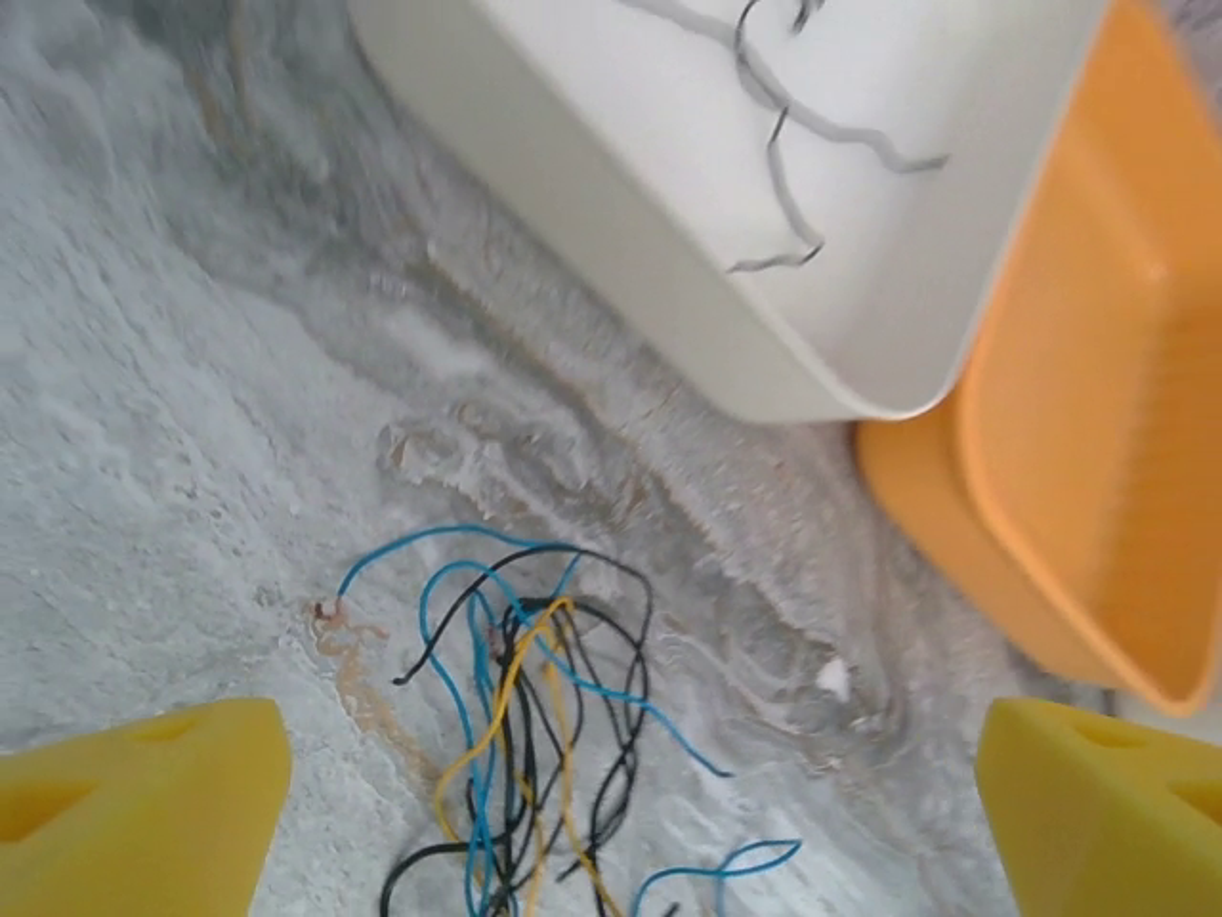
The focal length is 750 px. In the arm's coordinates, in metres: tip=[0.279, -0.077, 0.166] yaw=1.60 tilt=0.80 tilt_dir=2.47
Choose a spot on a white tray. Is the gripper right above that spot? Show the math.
White tray: pixel (617, 170)
Where the gripper would land: (339, 635)
Gap right in the picture ≈ 0.051 m
Gap up in the picture ≈ 0.130 m
Picture right, in the arm's axes = (cos(yaw), sin(yaw)) = (cos(1.60), sin(1.60)) = (-0.029, 1.000)
Picture up, in the arm's axes = (-sin(yaw), cos(yaw)) = (-1.000, -0.029)
Move = gap right * picture right + gap up * picture up = 0.051 * (-0.029, 1.000) + 0.130 * (-1.000, -0.029) = (-0.131, 0.047) m
Goal = tip + move = (0.279, -0.077) + (-0.131, 0.047) = (0.148, -0.030) m
Length of the move = sqrt((-0.131)^2 + 0.047^2) = 0.139 m
Lined up (within 0.02 m)? 0.139 >= 0.02, so no
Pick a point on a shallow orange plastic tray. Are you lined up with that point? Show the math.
Shallow orange plastic tray: pixel (1058, 486)
Where the gripper would land: (339, 635)
Gap right in the picture ≈ 0.405 m
Gap up in the picture ≈ 0.067 m
Picture right, in the arm's axes = (cos(yaw), sin(yaw)) = (cos(1.60), sin(1.60)) = (-0.029, 1.000)
Picture up, in the arm's axes = (-sin(yaw), cos(yaw)) = (-1.000, -0.029)
Move = gap right * picture right + gap up * picture up = 0.405 * (-0.029, 1.000) + 0.067 * (-1.000, -0.029) = (-0.079, 0.403) m
Goal = tip + move = (0.279, -0.077) + (-0.079, 0.403) = (0.200, 0.326) m
Length of the move = sqrt((-0.079)^2 + 0.403^2) = 0.411 m
Lined up (within 0.02 m)? 0.411 >= 0.02, so no
